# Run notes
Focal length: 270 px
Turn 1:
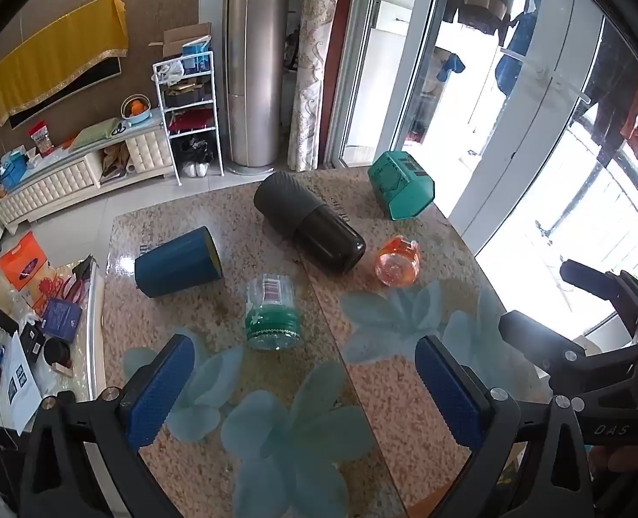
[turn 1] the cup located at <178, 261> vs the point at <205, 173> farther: point at <205, 173>
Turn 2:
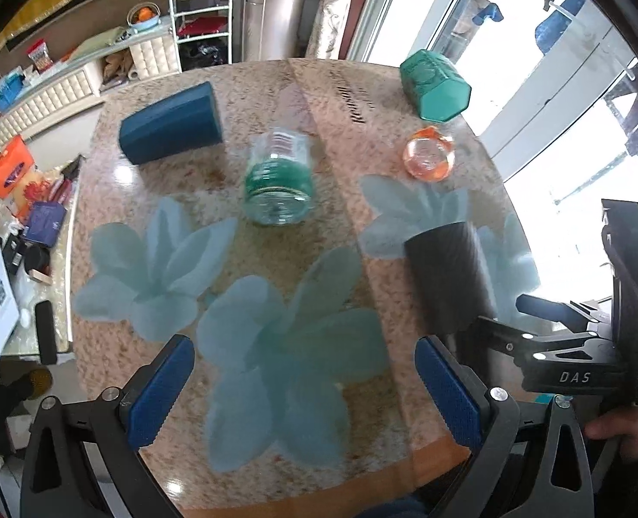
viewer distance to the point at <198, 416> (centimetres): 19
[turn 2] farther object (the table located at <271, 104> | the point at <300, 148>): table located at <271, 104>
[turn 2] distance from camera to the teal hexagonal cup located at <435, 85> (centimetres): 30
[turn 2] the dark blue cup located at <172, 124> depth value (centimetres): 22
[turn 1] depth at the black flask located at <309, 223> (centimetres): 37
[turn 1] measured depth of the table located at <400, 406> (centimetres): 29
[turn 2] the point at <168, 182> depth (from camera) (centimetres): 25
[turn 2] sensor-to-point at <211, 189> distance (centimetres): 26
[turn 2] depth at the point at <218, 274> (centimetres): 24
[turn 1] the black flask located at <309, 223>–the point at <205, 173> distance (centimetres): 152
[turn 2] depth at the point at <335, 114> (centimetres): 33
